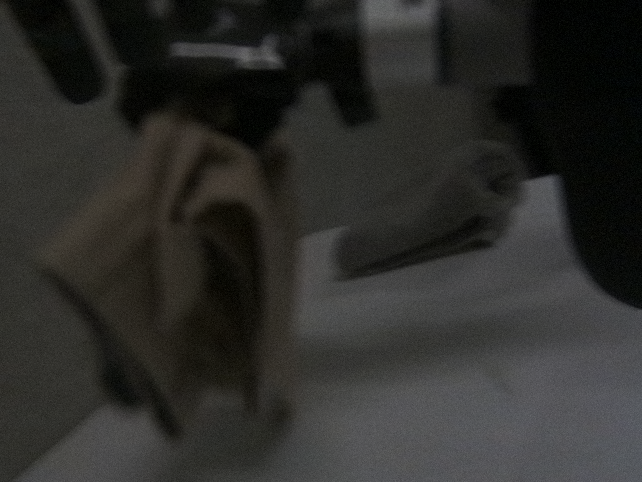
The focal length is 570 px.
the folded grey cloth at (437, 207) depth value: 60.0 centimeters
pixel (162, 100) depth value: 34.8 centimeters
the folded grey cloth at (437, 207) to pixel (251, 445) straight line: 30.1 centimeters
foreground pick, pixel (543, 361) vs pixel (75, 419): pixel (543, 361)
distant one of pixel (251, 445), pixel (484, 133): pixel (484, 133)
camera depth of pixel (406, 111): 139.9 centimeters
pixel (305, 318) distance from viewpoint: 67.1 centimeters
